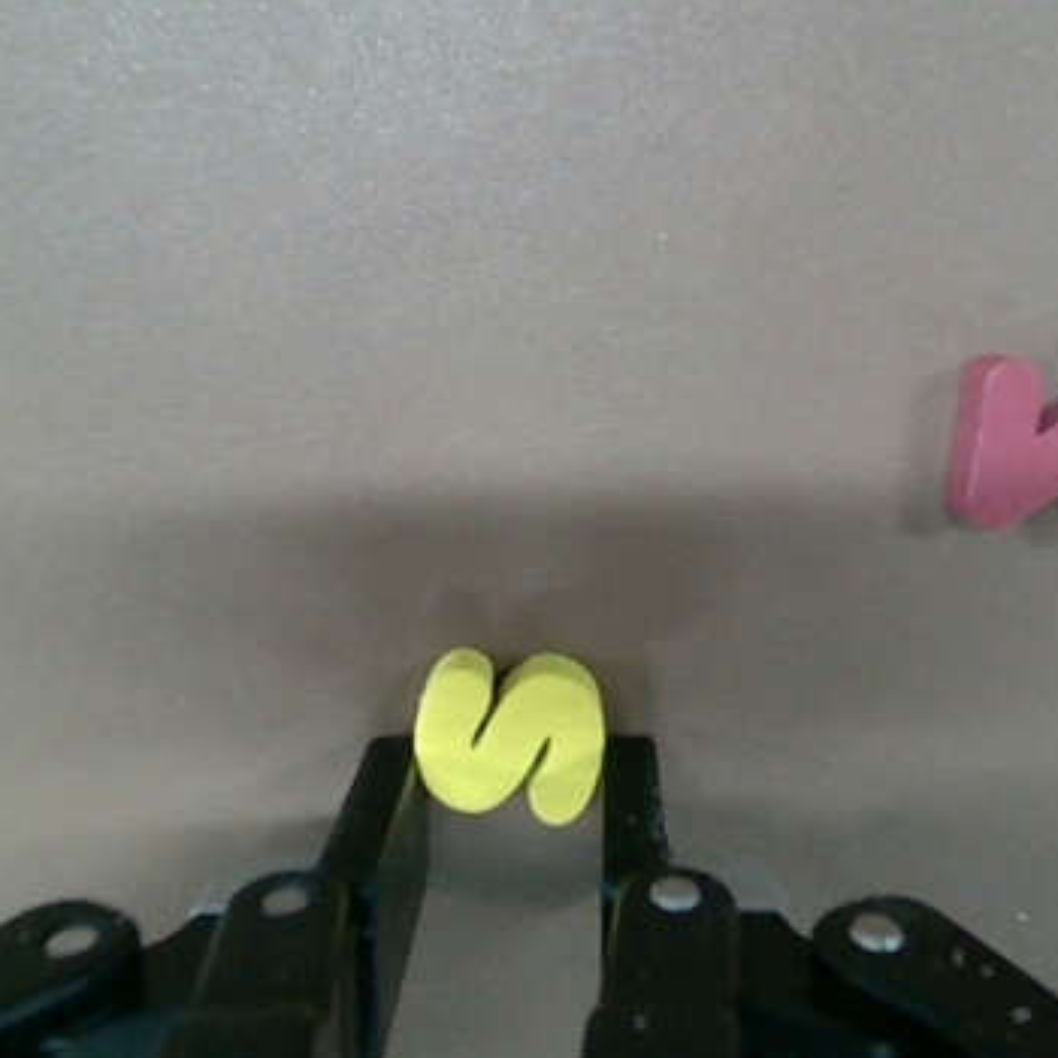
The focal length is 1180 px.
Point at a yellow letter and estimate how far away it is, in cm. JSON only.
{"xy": [548, 720], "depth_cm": 14.9}
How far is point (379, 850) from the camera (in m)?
0.132
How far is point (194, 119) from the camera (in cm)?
14.9
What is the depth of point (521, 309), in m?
0.153
